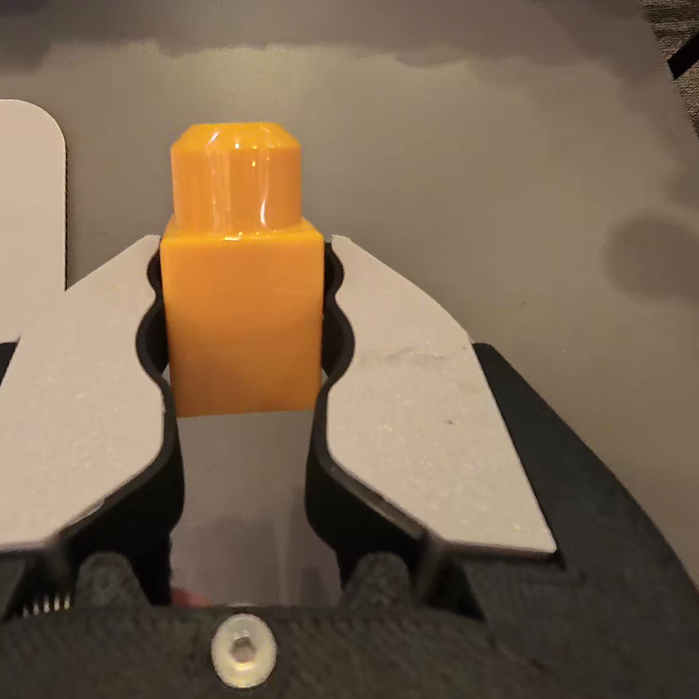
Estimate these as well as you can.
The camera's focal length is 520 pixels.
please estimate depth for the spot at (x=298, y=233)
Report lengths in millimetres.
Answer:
Roughly 99 mm.
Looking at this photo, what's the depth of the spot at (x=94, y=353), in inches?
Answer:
The depth is 3.3 in.
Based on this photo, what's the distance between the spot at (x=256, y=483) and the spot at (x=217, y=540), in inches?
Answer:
About 0.9 in.
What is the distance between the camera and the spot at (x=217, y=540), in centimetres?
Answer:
19.5 cm or so.
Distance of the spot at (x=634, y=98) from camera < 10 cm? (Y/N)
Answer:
N
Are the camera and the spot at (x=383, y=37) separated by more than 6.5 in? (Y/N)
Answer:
Y
